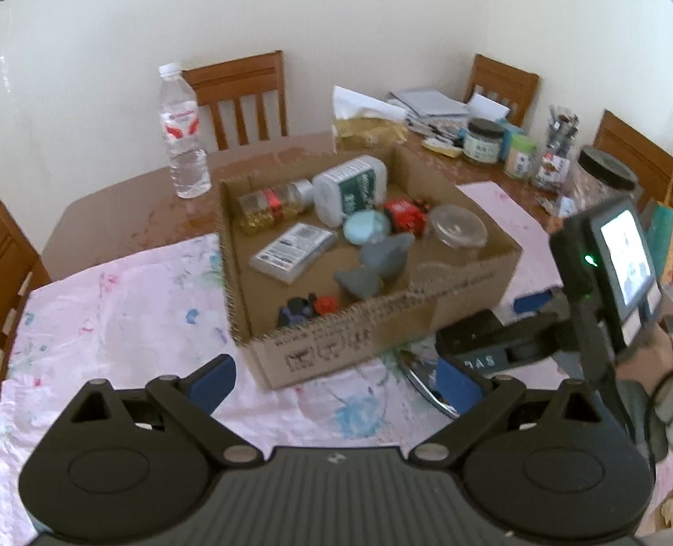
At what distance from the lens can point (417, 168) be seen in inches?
15.48

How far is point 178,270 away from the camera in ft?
1.169

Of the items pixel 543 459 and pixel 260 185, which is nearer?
pixel 543 459

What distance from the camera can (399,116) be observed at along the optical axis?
0.486 m

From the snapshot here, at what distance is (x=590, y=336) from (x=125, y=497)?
170 millimetres

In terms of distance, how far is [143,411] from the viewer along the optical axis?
0.079 metres

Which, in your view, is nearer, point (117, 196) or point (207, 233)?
point (207, 233)

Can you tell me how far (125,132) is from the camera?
38.51 inches

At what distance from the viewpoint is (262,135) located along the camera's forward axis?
1.157 metres

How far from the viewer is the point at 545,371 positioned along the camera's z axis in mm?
252

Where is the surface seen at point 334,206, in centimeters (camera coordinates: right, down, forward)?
(-0.2, -7.4, 35.9)

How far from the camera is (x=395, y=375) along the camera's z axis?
0.263 meters

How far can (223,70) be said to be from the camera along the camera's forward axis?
3.113ft

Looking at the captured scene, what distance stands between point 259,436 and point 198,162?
1.349 ft

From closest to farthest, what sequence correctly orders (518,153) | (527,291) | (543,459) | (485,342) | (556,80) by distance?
(543,459) < (485,342) < (527,291) < (518,153) < (556,80)

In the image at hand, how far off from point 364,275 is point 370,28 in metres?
1.266

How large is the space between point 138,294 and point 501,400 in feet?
1.226

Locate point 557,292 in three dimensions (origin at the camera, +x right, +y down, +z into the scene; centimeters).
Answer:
(19.8, 1.6, 24.1)

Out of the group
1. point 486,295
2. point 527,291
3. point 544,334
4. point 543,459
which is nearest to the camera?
point 543,459

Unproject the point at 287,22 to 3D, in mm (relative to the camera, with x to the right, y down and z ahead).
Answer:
(-182, -939, 937)

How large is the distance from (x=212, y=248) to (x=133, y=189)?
0.307 metres

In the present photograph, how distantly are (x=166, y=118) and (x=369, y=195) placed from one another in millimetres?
311

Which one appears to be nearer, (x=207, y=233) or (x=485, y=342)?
(x=485, y=342)
